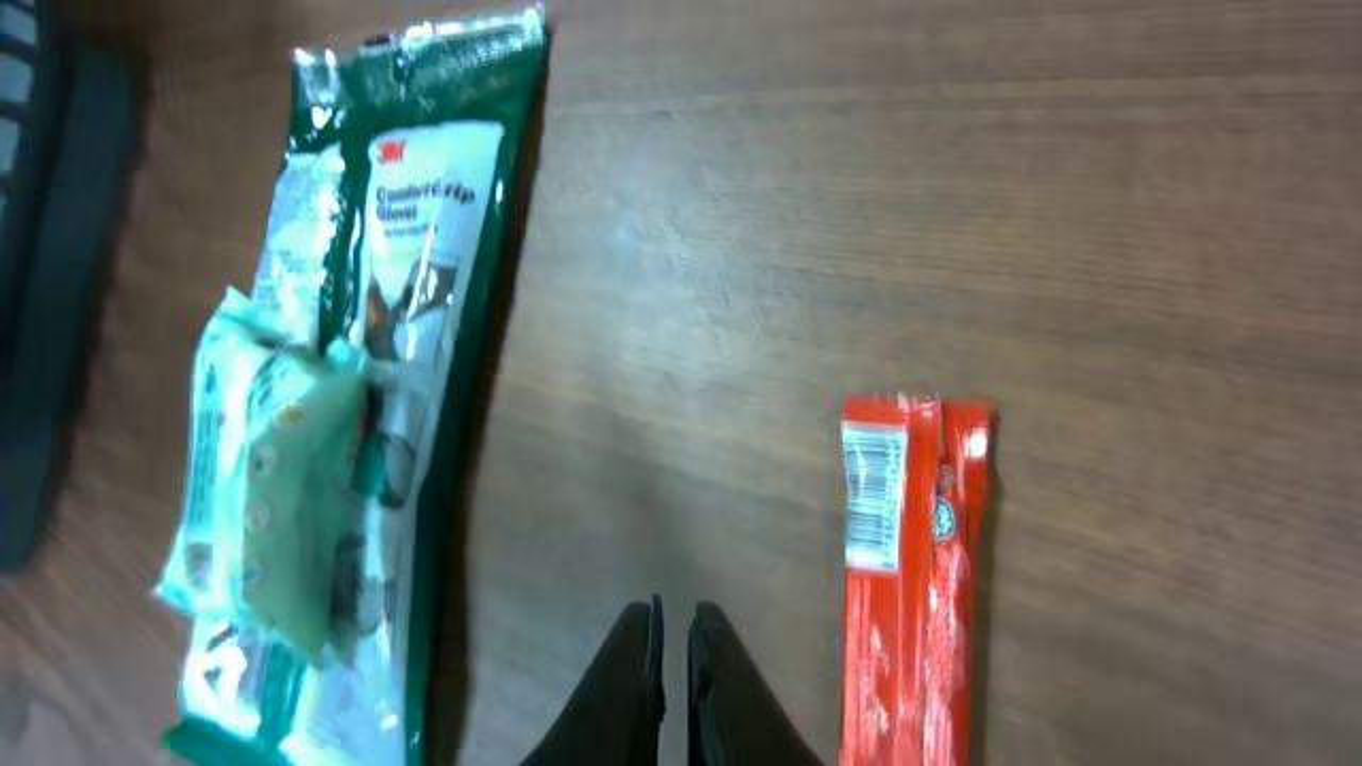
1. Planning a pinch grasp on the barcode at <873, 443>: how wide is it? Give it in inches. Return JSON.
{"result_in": 0.5}
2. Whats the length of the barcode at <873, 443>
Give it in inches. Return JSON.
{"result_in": 1.3}
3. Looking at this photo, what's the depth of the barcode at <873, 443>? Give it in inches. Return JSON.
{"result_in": 6.6}
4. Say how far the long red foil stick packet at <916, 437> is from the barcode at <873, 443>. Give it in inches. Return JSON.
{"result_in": 0.4}
